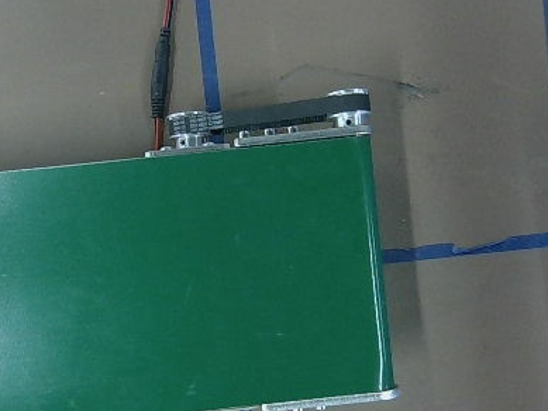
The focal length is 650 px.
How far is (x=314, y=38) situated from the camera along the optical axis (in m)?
0.452

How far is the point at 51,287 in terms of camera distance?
0.368 meters

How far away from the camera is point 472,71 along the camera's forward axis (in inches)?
18.06

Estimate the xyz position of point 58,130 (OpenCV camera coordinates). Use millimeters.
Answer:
(-145, -50, 438)

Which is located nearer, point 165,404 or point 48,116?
point 165,404

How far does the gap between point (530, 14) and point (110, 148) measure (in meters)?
0.302

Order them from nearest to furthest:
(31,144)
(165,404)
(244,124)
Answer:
(165,404)
(244,124)
(31,144)

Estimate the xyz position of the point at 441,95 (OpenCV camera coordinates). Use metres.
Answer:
(0.115, -0.076, 0.457)

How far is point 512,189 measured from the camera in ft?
1.504

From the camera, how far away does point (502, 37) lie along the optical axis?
0.461 meters

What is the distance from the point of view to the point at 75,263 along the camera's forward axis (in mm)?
370

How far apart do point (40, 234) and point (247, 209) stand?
0.392 feet

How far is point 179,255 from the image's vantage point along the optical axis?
0.373m

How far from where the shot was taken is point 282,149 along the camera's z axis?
378 millimetres

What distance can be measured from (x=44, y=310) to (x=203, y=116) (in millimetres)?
149

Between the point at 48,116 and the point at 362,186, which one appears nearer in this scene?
the point at 362,186

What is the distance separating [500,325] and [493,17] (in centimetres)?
21.4

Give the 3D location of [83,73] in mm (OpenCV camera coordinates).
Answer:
(-128, -88, 440)

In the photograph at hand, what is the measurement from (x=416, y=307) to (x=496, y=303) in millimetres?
57

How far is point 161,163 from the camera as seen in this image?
37.4 cm

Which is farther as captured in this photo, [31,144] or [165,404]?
[31,144]

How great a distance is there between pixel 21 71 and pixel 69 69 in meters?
0.032

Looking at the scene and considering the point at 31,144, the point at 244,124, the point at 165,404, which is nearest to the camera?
the point at 165,404
